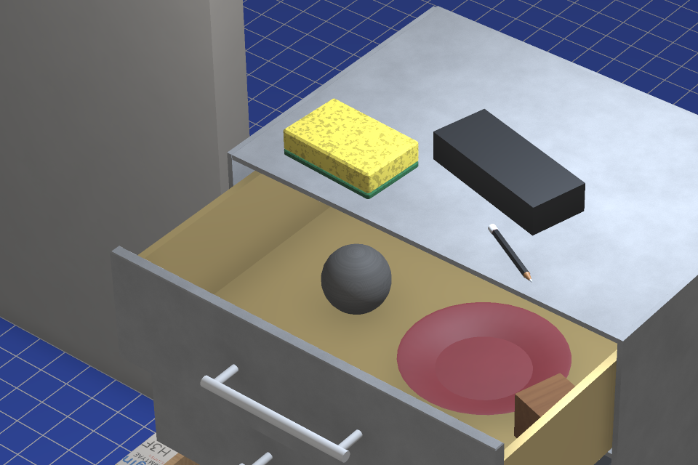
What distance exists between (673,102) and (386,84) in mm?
2401

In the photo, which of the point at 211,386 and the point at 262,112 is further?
the point at 262,112

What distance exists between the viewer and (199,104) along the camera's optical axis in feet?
12.952

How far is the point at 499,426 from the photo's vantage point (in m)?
2.495

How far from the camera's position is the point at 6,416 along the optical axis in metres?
4.386

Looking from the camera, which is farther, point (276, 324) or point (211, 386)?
point (276, 324)

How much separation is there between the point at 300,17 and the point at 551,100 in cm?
264.0

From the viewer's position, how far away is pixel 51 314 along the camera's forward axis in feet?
14.674

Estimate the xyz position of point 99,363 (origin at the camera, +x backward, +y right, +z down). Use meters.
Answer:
(-4.455, -0.401, 0.211)

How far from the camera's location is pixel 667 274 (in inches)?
96.64

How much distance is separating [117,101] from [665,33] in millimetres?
1484

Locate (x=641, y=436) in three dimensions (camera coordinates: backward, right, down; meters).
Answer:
(-2.490, 0.262, 0.183)

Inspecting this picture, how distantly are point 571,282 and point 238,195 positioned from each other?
35.5 centimetres

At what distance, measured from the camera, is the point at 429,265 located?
2.681 metres

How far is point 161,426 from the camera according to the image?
2671 millimetres

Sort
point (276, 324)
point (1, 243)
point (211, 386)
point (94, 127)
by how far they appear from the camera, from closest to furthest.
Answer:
point (211, 386), point (276, 324), point (94, 127), point (1, 243)

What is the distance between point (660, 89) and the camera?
5065 mm
